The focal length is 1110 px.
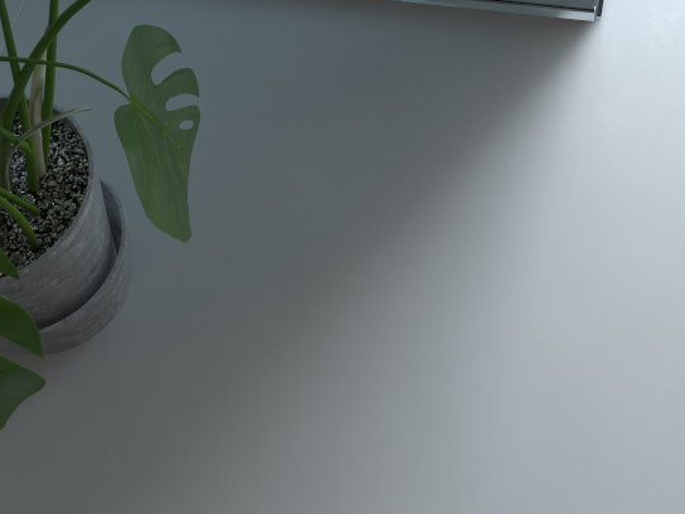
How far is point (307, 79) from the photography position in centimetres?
184

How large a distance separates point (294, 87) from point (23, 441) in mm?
705

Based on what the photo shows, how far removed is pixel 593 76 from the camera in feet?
5.83

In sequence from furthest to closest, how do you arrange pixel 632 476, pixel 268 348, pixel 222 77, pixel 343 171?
pixel 222 77, pixel 343 171, pixel 268 348, pixel 632 476

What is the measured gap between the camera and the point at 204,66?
1.87 metres

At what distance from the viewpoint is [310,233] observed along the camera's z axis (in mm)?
1703

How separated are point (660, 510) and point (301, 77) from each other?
2.84 ft

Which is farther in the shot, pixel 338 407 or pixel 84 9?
pixel 84 9

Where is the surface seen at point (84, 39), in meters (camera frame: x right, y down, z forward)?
(-0.46, -0.38, 1.93)

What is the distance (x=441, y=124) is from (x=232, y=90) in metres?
0.36

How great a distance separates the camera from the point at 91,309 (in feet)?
5.16

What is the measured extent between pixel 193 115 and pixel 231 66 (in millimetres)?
688

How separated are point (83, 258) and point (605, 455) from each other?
743 millimetres

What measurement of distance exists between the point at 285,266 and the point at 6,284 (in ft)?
1.44

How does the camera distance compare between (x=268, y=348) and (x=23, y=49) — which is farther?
(x=23, y=49)

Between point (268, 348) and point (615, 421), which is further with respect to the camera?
point (268, 348)

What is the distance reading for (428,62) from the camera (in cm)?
182

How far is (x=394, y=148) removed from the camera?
176cm

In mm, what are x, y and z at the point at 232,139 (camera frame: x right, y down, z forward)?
(-180, -192, 1799)

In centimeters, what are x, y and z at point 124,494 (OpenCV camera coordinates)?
(-30, 33, 155)

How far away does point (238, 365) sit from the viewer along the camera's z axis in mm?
1616

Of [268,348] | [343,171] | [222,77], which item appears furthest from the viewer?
[222,77]

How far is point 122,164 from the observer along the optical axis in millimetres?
1801
